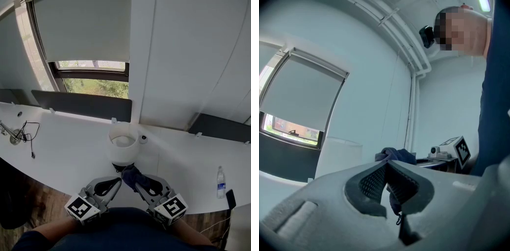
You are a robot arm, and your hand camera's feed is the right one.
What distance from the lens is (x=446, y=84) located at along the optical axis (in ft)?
3.684

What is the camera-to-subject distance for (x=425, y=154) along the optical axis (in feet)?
3.682

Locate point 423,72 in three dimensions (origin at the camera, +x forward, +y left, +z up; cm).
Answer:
(127.3, -83.0, 116.3)

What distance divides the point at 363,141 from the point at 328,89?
605mm

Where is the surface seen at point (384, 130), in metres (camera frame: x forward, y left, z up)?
(0.863, 0.003, -0.055)

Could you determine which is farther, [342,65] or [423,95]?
[423,95]

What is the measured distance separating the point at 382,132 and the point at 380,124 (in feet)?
0.304

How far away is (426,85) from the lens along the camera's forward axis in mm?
1417

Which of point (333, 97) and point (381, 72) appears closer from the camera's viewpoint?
point (333, 97)

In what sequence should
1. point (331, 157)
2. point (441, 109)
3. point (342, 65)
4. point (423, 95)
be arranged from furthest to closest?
point (423, 95), point (441, 109), point (342, 65), point (331, 157)

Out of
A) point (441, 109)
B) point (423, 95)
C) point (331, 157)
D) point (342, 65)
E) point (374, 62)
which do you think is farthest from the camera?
point (423, 95)

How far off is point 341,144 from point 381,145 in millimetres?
690

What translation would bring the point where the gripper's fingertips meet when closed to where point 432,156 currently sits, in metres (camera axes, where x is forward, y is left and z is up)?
(0.068, -0.119, -0.036)

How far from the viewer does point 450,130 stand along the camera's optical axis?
0.960 meters

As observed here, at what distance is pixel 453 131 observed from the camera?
3.034ft

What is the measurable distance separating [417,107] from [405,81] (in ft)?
1.819

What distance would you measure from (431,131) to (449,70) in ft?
5.008

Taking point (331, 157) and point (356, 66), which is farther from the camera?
point (356, 66)

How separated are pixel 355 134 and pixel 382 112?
15.23 inches

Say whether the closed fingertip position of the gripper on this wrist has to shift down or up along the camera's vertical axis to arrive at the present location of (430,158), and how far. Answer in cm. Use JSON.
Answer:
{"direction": "down", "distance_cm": 3.9}

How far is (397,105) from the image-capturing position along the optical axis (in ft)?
3.450

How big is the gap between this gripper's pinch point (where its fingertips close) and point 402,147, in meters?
1.102

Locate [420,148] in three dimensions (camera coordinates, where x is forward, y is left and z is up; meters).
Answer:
(1.208, -0.643, -0.413)

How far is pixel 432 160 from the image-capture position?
6.20 inches

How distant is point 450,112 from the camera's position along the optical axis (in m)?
1.007

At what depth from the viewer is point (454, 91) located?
3.274 feet

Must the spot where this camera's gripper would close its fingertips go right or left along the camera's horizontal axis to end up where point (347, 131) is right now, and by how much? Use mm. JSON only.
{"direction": "left", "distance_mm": 313}
